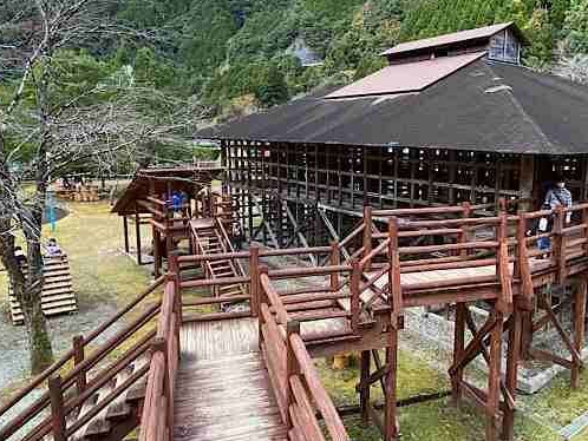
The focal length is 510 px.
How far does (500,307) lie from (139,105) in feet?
53.0

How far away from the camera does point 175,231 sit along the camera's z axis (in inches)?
643

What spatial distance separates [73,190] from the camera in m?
39.6

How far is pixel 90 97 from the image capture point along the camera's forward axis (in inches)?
1134

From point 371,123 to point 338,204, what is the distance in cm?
333

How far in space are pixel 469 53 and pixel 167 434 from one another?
61.9 ft

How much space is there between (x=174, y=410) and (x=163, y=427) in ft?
4.54

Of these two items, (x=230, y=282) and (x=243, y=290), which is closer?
(x=230, y=282)

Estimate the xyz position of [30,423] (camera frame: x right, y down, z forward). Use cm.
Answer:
(-452, 355, 979)

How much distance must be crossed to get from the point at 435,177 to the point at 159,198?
9.71 m

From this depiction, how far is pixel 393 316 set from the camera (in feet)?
23.2

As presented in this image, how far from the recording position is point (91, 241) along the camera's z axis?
25.8 metres

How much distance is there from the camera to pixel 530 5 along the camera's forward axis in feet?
169

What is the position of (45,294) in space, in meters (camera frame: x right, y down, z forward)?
(-6.95, 2.07, 15.76)

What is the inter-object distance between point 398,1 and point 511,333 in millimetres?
74698

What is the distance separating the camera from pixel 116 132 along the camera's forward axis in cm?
1130

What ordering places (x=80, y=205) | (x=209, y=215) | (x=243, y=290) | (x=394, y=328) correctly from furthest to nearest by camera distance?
1. (x=80, y=205)
2. (x=209, y=215)
3. (x=243, y=290)
4. (x=394, y=328)

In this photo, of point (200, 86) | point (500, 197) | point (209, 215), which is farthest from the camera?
point (200, 86)

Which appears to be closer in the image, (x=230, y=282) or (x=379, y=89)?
(x=230, y=282)

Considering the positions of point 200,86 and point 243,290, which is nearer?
point 243,290

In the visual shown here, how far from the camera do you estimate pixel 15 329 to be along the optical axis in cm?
1454

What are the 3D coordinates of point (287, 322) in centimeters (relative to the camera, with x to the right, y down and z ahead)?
(-3, 91, 466)

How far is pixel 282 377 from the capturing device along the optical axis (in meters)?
4.85
